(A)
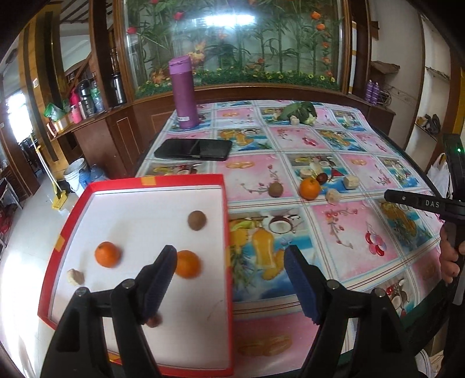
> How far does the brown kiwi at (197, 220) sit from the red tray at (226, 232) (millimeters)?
about 46 mm
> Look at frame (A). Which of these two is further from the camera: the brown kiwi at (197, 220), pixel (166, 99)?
pixel (166, 99)
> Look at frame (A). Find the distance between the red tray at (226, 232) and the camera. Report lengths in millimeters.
about 201 mm
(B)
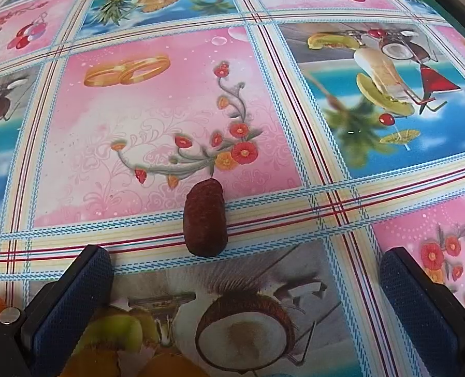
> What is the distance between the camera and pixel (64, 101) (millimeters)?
about 165 mm
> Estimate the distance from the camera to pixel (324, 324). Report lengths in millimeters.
about 104 mm
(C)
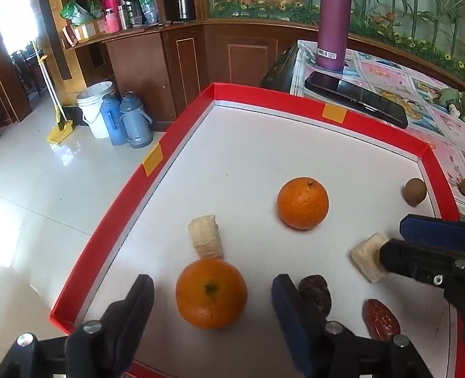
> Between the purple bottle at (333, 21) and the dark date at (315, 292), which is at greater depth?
the purple bottle
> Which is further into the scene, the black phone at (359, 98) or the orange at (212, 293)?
the black phone
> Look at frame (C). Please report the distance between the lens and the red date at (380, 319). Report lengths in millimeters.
about 107 mm
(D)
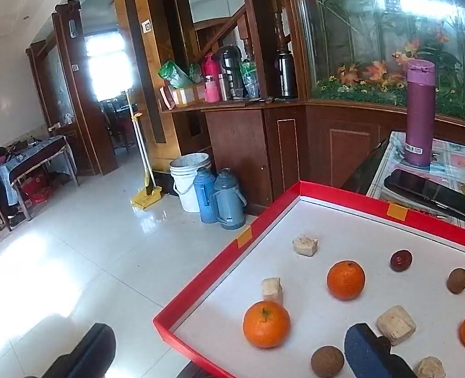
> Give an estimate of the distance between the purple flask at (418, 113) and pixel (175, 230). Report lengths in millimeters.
about 1655 mm
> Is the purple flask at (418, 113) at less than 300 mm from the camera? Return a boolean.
false
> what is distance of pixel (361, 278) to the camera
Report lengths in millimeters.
about 202 mm
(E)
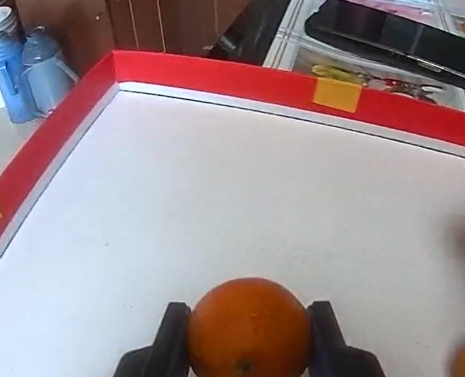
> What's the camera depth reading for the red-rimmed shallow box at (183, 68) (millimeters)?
about 245 mm
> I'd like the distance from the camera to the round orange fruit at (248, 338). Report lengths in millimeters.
about 98 mm
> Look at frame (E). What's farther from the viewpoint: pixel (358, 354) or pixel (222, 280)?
pixel (222, 280)
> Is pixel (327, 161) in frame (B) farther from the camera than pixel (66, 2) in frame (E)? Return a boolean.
false
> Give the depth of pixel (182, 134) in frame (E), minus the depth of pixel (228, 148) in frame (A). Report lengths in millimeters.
-140 mm
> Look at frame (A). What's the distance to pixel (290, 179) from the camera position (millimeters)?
about 308 mm
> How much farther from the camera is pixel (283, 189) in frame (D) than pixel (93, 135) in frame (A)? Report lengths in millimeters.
592 mm
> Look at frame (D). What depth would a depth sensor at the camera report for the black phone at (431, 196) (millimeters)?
about 351 mm
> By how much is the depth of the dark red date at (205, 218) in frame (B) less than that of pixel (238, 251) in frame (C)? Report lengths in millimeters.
36 mm
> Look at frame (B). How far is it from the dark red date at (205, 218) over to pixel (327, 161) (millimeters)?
about 64 mm
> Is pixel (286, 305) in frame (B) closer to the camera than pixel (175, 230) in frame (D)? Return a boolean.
true
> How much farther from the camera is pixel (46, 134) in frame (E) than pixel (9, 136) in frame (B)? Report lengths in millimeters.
48 mm
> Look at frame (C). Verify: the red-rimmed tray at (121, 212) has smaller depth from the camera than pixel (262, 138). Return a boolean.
true
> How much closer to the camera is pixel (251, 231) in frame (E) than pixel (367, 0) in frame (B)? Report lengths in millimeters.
36 mm
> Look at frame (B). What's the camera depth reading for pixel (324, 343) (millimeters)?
about 100 mm
